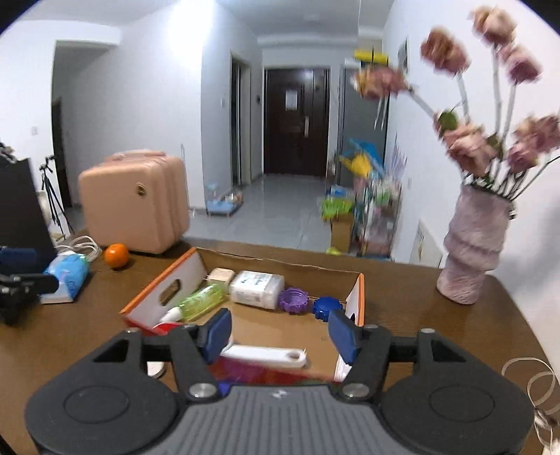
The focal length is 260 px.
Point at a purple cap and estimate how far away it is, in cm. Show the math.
Position in the image: (296, 300)
Endpoints: (278, 301), (309, 301)
Size in the image = 309 - 278 = 31 px
Real size ~ 5.4 cm
Distance = focal length * real size / size in the image = 260 * 5.4 / 31 = 45.3 cm
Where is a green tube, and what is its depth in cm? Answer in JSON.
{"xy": [199, 300], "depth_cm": 42.8}
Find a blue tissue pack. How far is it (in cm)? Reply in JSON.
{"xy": [66, 271], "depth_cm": 43.5}
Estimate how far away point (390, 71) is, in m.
0.268
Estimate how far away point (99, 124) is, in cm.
263.7
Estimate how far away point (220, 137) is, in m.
3.028
